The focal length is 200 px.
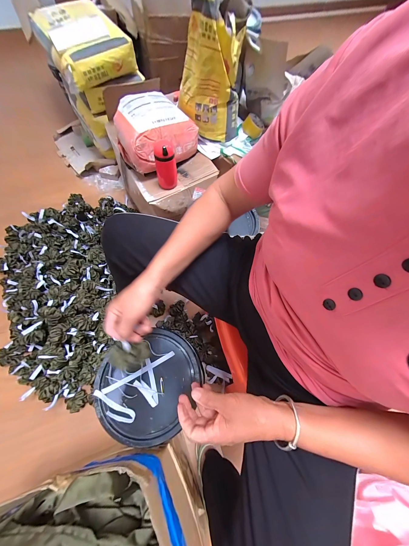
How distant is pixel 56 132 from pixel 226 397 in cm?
172.4

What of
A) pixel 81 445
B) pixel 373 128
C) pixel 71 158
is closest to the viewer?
pixel 373 128

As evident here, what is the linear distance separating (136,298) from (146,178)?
0.625 metres

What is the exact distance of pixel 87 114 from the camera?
36.30 inches

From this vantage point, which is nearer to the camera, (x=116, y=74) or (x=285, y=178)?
(x=285, y=178)

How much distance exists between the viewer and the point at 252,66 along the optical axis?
0.753 metres

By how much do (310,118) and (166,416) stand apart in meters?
0.600

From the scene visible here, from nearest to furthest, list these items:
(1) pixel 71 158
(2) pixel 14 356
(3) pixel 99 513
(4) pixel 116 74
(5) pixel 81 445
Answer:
(3) pixel 99 513
(5) pixel 81 445
(2) pixel 14 356
(4) pixel 116 74
(1) pixel 71 158

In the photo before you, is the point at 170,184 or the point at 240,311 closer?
the point at 240,311

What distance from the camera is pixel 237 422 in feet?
0.855

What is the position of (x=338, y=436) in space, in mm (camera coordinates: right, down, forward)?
(165, 201, 252)

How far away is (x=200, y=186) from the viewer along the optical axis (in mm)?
787

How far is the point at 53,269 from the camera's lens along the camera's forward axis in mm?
751

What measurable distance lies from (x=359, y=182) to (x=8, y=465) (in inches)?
43.76

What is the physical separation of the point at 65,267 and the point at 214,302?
2.049 ft

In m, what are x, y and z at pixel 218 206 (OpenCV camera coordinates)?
(0.025, -0.121, 0.374)

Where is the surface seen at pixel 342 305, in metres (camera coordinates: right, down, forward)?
(0.142, 0.033, 0.210)

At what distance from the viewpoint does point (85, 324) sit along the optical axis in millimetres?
688

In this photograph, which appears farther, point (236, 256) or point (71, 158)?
point (71, 158)

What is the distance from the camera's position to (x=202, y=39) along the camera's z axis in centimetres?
57.3

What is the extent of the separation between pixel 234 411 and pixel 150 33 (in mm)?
1387

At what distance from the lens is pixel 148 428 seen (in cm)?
47.4

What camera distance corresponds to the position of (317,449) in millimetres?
255
